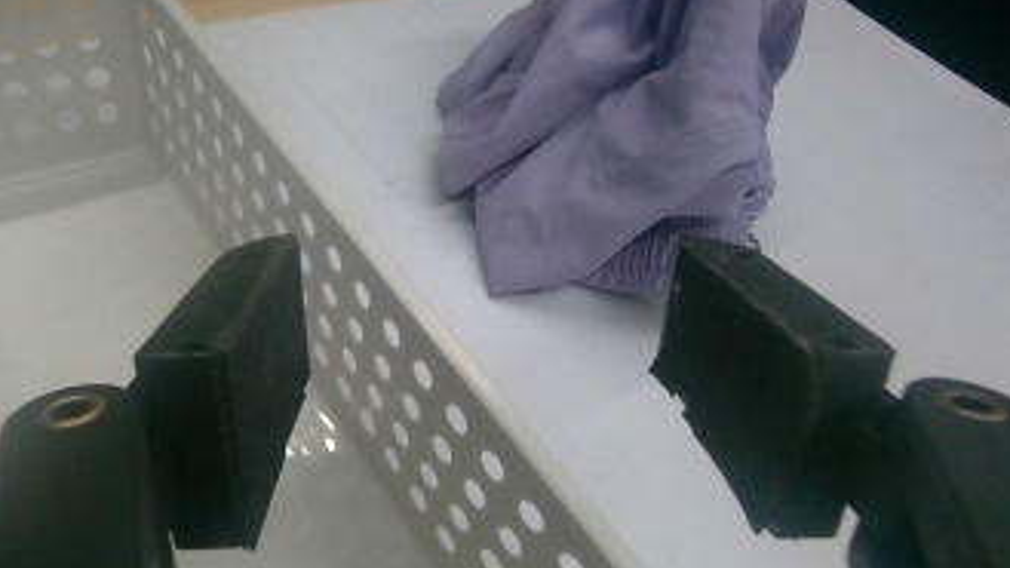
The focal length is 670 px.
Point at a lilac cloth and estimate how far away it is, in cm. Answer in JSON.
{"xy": [606, 99], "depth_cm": 29.7}
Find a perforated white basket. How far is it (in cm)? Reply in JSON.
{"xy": [38, 176], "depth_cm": 27.1}
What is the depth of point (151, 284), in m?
0.255
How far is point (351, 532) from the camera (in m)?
0.214
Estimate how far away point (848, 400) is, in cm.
7.7
